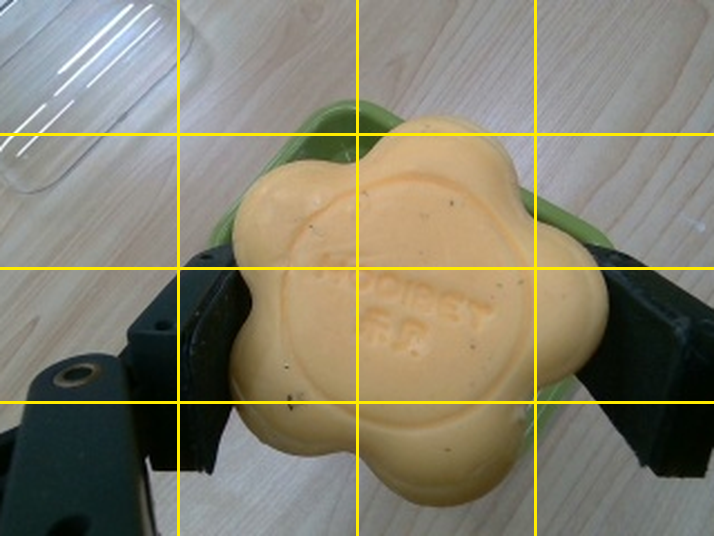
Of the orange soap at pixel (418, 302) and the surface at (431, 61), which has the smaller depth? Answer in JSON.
{"estimate": "orange soap at pixel (418, 302)"}
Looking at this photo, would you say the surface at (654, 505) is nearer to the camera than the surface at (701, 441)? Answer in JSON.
{"estimate": false}
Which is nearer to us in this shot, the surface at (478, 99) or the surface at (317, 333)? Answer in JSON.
{"estimate": "surface at (317, 333)"}
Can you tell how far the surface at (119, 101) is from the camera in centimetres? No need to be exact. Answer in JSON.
{"estimate_cm": 25}
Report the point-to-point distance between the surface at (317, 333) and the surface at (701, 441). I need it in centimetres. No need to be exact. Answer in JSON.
{"estimate_cm": 6}
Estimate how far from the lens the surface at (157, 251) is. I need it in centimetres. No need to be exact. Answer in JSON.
{"estimate_cm": 22}
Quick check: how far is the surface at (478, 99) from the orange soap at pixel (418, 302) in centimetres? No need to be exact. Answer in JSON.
{"estimate_cm": 18}
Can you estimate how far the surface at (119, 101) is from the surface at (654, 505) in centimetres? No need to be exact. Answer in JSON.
{"estimate_cm": 29}
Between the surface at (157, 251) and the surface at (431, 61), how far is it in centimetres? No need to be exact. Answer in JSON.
{"estimate_cm": 16}
